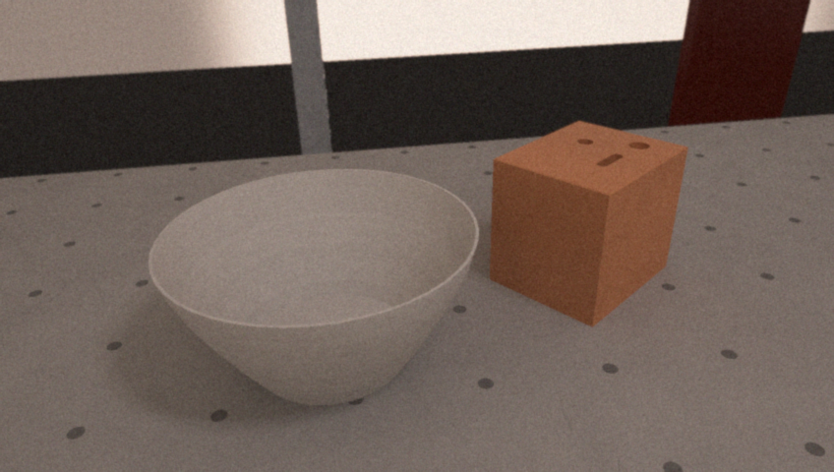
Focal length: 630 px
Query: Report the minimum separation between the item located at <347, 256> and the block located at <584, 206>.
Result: 1.2 inches
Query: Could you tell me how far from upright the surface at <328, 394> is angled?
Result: 32°
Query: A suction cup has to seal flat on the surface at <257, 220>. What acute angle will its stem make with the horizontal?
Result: 24°
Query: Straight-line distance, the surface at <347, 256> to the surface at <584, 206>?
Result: 4.5 inches
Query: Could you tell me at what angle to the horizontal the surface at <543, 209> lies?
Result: 90°
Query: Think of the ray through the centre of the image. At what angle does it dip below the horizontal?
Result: 29°
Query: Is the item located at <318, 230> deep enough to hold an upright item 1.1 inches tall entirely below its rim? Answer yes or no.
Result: yes
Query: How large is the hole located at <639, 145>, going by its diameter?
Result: 0.4 inches
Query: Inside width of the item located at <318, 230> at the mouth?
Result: 4.9 inches
